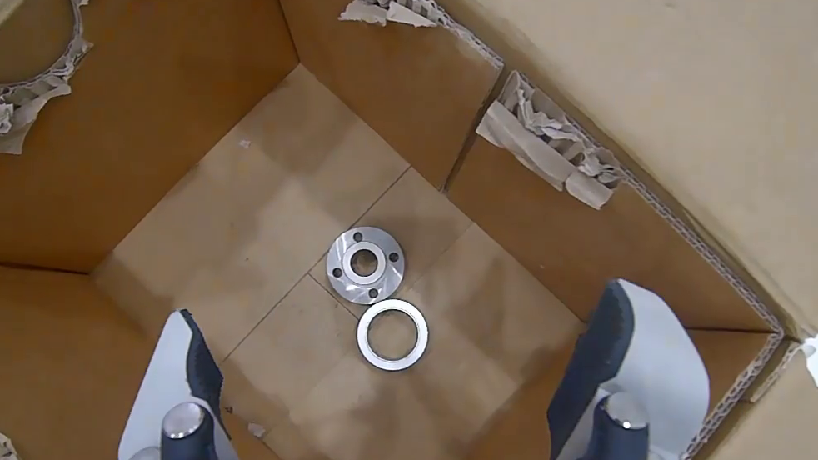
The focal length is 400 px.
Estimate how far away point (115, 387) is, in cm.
22.1
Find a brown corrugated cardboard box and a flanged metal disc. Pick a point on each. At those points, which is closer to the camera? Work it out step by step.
Brown corrugated cardboard box: at (700, 1), depth ~ 13.3 cm
Flanged metal disc: at (363, 267), depth ~ 30.0 cm
Compare the depths: 13.3 < 30.0
Closer: brown corrugated cardboard box
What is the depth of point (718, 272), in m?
0.144
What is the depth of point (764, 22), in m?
0.132
